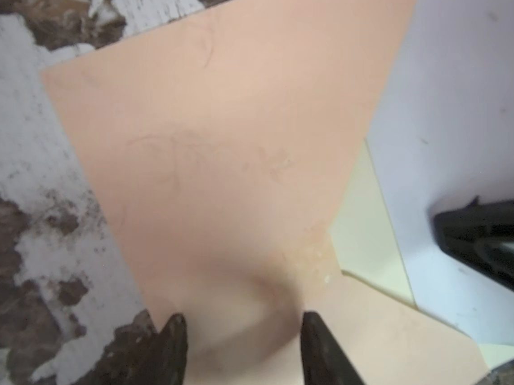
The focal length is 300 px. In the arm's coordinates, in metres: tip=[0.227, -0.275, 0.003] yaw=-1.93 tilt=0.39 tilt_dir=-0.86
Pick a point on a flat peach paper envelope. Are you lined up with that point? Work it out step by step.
Flat peach paper envelope: at (220, 143)
Where the gripper would land: (236, 318)
Offset right in the picture ≈ -0.005 m
Offset up in the picture ≈ 0.055 m
Picture right, in the arm's axes = (cos(yaw), sin(yaw)) = (cos(-1.93), sin(-1.93)) = (-0.352, -0.936)
Picture up, in the arm's axes = (-sin(yaw), cos(yaw)) = (0.936, -0.352)
Move = offset right × picture right + offset up × picture up = -0.005 × (-0.352, -0.936) + 0.055 × (0.936, -0.352) = (0.053, -0.015) m
Target = tip + move = (0.227, -0.275) + (0.053, -0.015) = (0.280, -0.290) m
Length of the move = √(0.053² + (-0.015)²) = 0.055 m
Lined up (within 0.02 m)? 0.055 ≥ 0.02, so no
